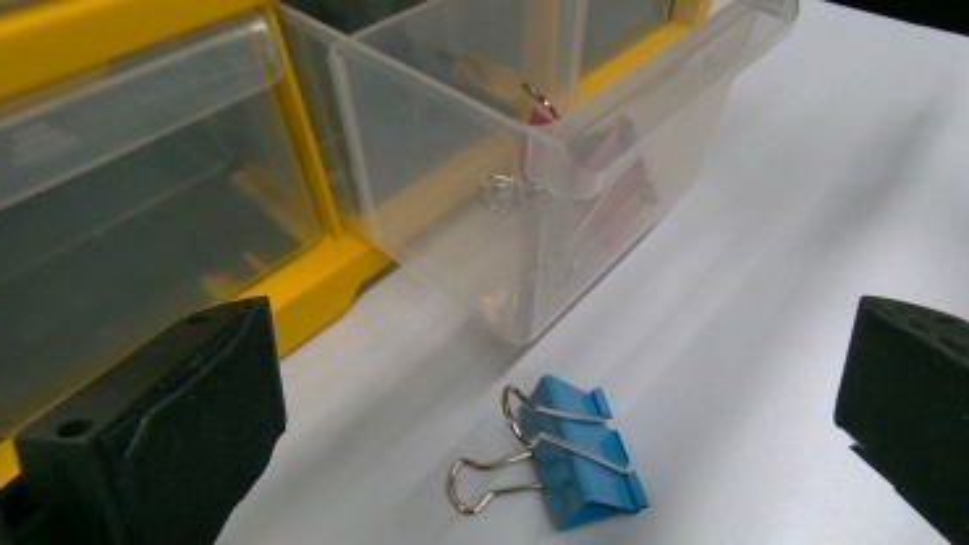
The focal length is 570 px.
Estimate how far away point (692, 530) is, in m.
0.168
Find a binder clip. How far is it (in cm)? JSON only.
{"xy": [587, 483], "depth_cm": 15.6}
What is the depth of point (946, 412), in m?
0.070
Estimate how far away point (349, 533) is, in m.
0.165
